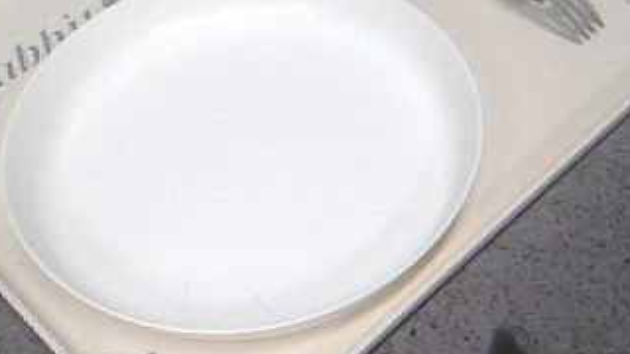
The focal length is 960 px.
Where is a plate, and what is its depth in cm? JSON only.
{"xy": [241, 152], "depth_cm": 38.4}
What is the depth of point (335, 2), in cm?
41.9
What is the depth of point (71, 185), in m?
0.377
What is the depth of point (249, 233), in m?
0.359
